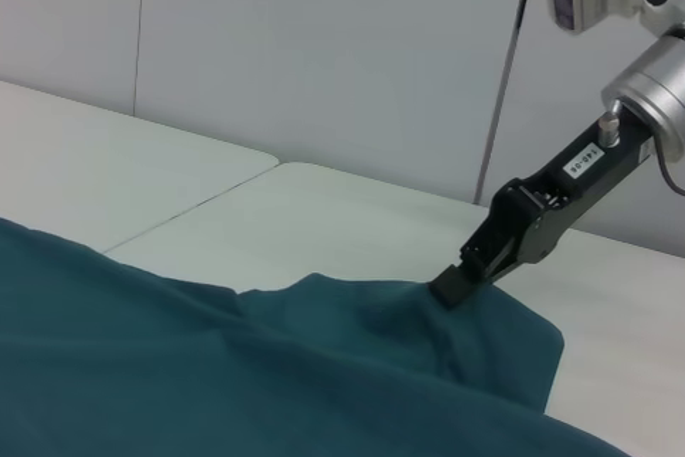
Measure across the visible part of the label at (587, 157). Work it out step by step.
Actual span ~ 2.2 cm
Edge pixels: (569, 173), (598, 148)
Span in the image = sqrt((598 - 569)**2 + (173 - 148)**2) = 38 px
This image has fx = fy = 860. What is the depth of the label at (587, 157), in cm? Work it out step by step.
Distance from the camera = focal length * actual span / span in the image = 860 * 2.2 / 38 = 49.8 cm
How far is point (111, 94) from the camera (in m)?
0.975
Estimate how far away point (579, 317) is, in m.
0.606
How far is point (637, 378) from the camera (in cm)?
53.3
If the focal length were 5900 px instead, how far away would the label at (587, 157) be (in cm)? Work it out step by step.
Distance from the camera = focal length * actual span / span in the image = 5900 * 2.2 / 38 = 341.6 cm
